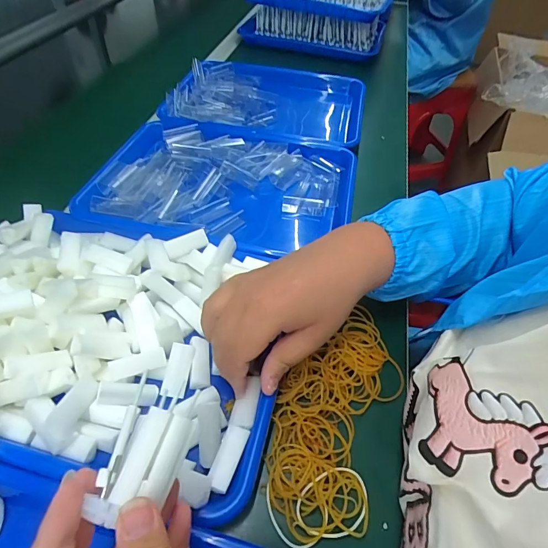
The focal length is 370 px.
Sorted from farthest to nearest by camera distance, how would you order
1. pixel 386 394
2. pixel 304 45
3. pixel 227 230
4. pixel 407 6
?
pixel 407 6 → pixel 304 45 → pixel 227 230 → pixel 386 394

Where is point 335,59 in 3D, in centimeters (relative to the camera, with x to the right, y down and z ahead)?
(14.4, -50.3, 88.1)

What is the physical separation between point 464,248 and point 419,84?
1.357 m

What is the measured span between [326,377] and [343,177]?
1.055ft

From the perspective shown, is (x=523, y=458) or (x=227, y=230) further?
(x=227, y=230)

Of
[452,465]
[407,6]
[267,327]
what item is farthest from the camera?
[407,6]

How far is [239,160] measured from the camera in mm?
532

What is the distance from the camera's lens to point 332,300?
11.40 inches

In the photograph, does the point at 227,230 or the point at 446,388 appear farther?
the point at 227,230

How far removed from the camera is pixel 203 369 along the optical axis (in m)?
0.333

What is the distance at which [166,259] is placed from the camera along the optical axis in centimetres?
39.0

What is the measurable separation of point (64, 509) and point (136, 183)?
1.298 ft

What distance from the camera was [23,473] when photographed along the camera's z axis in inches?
10.36

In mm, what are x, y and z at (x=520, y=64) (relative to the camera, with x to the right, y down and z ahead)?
(1053, -895, 1600)

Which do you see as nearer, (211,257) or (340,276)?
(340,276)

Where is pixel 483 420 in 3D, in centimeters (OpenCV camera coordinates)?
(11.6, 8.2, 20.9)

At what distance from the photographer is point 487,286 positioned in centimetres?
26.4

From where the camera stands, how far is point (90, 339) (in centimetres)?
31.3

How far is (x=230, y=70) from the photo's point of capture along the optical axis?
0.724m

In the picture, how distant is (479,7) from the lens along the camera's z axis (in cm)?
124.7

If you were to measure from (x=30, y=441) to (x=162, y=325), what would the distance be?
0.127m

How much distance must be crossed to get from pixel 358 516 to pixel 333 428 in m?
0.064

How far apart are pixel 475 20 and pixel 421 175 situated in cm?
58.1
